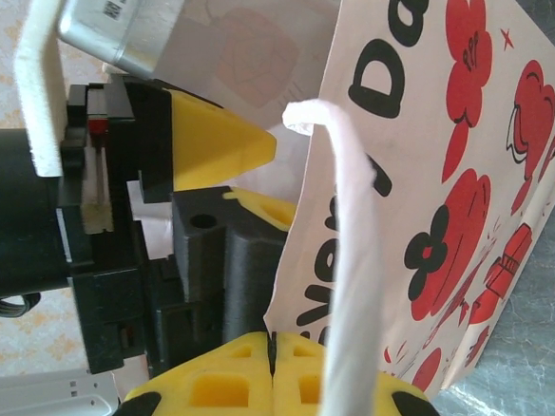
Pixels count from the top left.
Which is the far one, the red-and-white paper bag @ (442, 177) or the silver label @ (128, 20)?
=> the red-and-white paper bag
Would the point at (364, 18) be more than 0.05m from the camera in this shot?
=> yes
